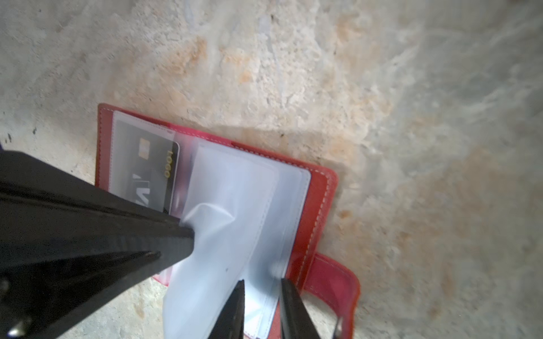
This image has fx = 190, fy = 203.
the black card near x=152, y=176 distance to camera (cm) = 13
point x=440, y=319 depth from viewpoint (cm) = 9
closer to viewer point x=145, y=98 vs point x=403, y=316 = point x=403, y=316
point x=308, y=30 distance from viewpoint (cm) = 9
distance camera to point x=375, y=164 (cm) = 9
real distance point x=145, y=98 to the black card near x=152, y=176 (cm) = 5
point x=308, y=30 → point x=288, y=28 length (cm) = 1
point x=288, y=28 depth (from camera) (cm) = 9
